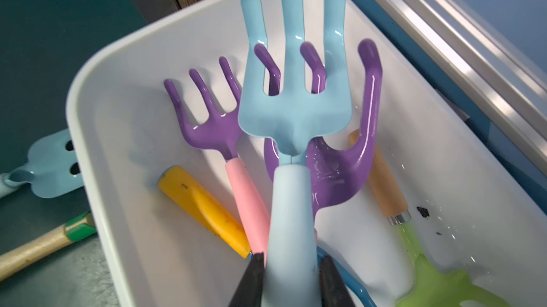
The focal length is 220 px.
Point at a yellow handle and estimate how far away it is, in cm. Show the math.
Position in the image: (178, 185)
Edges: (165, 173), (249, 246)
Size in pixels = √((249 - 165)² + (246 - 173)²) = 111 px
Physical size ≈ 9.3 cm
Depth = focal length · physical size / size in pixels = 220 · 9.3 / 111 = 18.4 cm
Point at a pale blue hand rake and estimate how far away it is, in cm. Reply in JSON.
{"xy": [294, 116], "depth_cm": 12.9}
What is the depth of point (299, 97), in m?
0.134
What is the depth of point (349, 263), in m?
0.193
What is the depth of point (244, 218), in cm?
17.9
